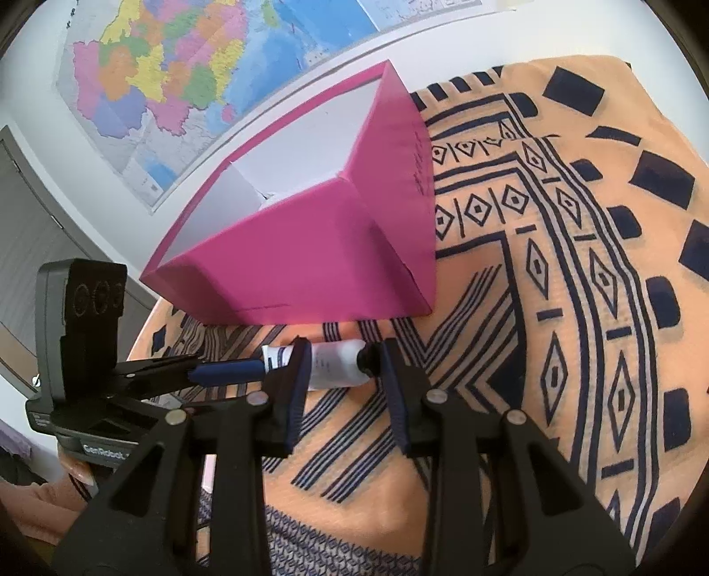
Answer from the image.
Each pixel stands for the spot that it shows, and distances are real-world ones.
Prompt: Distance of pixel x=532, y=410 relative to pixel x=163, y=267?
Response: 0.272m

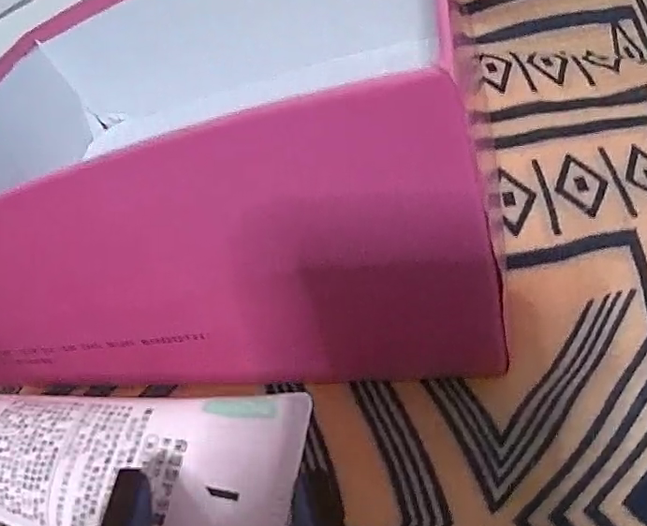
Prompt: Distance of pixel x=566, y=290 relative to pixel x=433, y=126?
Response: 0.102m

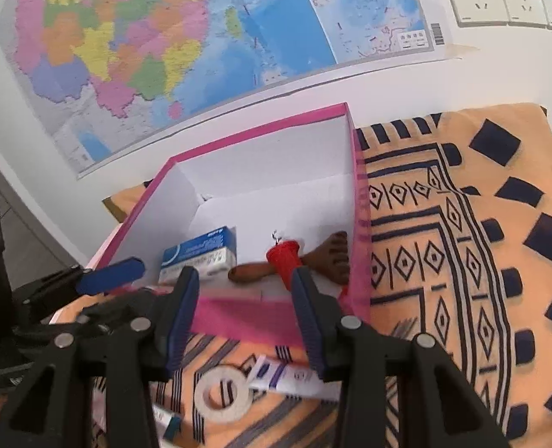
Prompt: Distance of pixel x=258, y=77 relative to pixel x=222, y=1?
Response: 0.123m

